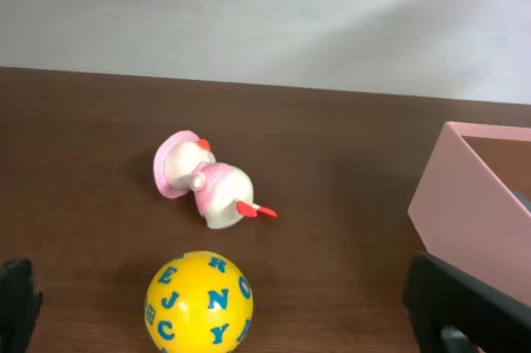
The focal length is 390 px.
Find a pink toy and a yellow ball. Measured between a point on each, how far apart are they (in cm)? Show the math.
Pink toy: pixel (189, 169), depth: about 35.1 cm
Yellow ball: pixel (198, 301), depth: about 21.9 cm
Difference across the image: about 6.6 cm
Depth difference = 35.1 - 21.9 = 13.2 cm
Straight-line distance = sqrt(difference across the image^2 + depth difference^2) = sqrt(6.6^2 + 13.2^2) = 14.8 cm
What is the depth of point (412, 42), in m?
0.589
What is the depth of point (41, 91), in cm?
55.7
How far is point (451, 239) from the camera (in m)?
0.308
